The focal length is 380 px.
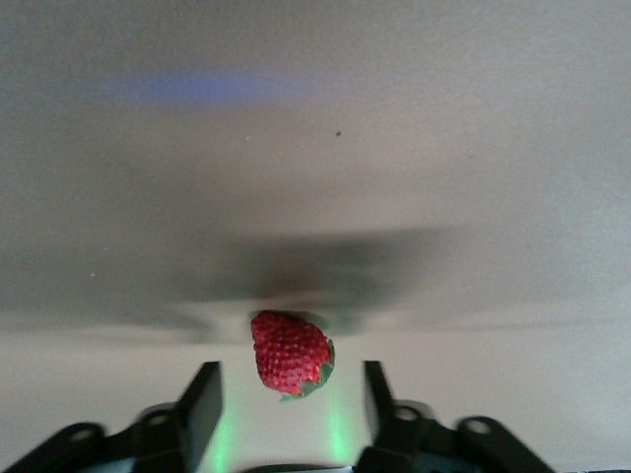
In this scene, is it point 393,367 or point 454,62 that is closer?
point 454,62

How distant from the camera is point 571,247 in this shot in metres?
0.134

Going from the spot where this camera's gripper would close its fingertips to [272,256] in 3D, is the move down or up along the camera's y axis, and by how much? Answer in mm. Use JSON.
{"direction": "up", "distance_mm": 53}

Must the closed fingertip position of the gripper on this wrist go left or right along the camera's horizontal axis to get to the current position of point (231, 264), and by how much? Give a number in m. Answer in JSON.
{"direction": "left", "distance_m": 0.019}

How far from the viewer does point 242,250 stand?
0.127 metres

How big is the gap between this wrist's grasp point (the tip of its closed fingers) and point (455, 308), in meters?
0.076

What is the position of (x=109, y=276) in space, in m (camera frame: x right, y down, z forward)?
(-0.074, 0.014, 0.134)

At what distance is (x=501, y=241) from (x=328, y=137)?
0.074m

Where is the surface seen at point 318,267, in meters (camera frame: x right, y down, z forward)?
(0.000, 0.010, 0.136)

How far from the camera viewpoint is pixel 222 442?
12.95 inches

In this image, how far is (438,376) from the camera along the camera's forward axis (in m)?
0.228

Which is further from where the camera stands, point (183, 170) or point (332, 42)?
point (183, 170)

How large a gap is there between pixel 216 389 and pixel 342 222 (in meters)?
0.084

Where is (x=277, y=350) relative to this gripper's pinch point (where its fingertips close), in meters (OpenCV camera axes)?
(-0.005, -0.016, -0.016)

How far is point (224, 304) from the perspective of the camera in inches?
5.98

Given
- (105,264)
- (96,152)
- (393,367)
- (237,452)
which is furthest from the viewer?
(237,452)

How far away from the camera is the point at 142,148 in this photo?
0.309 feet

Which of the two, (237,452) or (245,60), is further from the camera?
(237,452)

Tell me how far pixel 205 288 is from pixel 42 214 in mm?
56

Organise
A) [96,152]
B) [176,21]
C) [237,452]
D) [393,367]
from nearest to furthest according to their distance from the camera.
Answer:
1. [176,21]
2. [96,152]
3. [393,367]
4. [237,452]

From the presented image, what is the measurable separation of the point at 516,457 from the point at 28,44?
5.51 inches

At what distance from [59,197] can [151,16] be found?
61mm

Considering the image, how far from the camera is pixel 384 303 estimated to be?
0.517 ft

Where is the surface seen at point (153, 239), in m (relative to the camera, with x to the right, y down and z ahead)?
(-0.052, 0.001, 0.120)

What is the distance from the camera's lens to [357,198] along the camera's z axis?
0.363 ft

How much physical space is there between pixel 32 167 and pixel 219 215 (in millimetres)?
48

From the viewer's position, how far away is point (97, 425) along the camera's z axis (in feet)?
0.360
